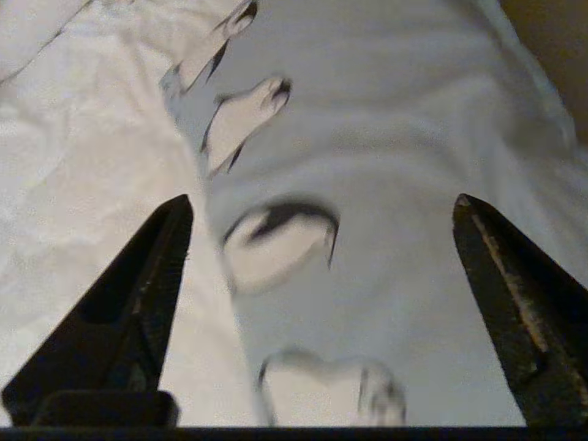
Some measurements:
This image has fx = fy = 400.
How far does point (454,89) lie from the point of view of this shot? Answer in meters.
0.266 m

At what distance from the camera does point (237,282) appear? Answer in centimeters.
31.3 cm

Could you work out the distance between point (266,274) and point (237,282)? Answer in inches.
1.3 in

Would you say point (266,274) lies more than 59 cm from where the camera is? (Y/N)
N

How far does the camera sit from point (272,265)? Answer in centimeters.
28.9 cm

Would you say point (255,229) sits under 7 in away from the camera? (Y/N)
N

